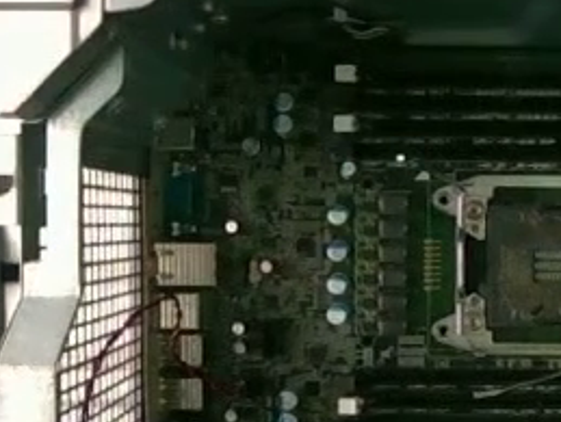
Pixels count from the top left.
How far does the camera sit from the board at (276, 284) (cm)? Around 36.7 centimetres.
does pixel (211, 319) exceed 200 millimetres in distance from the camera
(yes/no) Yes.
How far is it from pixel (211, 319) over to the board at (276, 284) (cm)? Around 3.1 centimetres.
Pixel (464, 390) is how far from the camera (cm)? Around 35.3 centimetres.
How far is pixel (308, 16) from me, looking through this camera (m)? Around 0.317 metres.
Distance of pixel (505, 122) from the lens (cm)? Around 35.2 centimetres.
